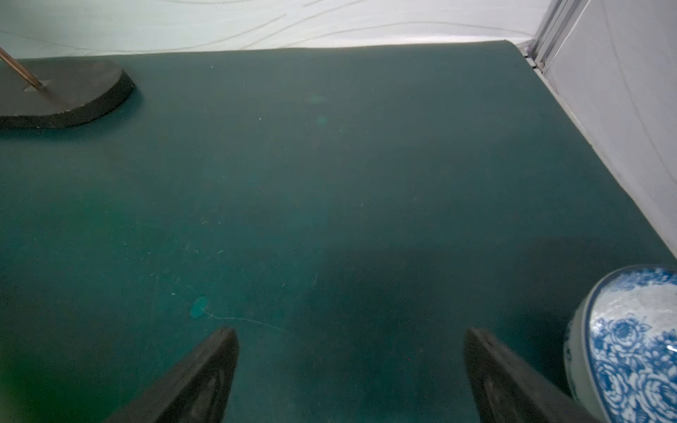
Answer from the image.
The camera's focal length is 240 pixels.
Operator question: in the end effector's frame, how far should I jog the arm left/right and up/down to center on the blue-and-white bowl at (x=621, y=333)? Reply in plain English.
The gripper should go 147 mm right and 27 mm down.
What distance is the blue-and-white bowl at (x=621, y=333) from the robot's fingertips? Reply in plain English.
Distance is 152 mm.
